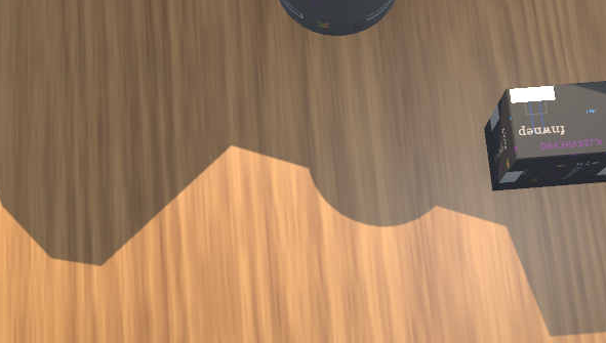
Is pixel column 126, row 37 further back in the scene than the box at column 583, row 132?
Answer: yes
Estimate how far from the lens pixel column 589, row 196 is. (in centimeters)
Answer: 52.4 cm
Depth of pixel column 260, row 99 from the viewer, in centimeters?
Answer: 55.1 cm
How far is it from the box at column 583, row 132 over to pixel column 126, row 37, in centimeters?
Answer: 31.4 cm
